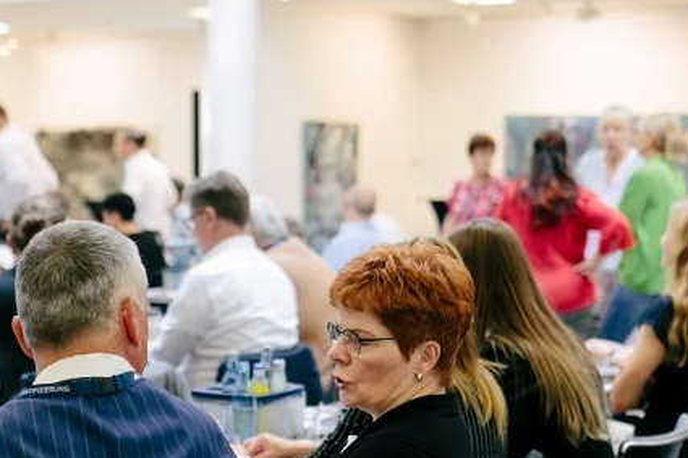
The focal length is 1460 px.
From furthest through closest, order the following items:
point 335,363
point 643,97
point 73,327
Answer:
1. point 643,97
2. point 335,363
3. point 73,327

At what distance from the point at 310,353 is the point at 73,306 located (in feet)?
9.05

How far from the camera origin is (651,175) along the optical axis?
8165 mm

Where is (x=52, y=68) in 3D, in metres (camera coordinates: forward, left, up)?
(18.58, 3.65, 2.00)

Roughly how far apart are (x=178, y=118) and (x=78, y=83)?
155cm

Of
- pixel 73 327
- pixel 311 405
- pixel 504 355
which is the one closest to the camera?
pixel 73 327

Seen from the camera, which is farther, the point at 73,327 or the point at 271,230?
the point at 271,230

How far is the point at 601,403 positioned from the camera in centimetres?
397

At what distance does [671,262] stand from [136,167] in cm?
968

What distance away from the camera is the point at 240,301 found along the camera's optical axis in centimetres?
497

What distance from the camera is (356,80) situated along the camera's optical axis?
14782mm

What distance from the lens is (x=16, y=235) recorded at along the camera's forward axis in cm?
504

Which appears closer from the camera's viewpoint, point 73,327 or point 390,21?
point 73,327

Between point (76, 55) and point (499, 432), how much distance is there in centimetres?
1577

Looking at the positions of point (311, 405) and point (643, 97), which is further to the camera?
point (643, 97)

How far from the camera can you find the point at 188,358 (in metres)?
5.08

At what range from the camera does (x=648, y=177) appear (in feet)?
26.8

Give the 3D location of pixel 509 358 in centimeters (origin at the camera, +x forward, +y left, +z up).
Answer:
(386, -44, -35)

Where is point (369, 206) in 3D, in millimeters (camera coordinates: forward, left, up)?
(9995, -178, 152)

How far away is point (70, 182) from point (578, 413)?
14877 millimetres

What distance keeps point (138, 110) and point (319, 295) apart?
41.1 ft

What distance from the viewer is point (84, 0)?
14.1 metres

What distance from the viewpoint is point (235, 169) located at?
42.3 feet
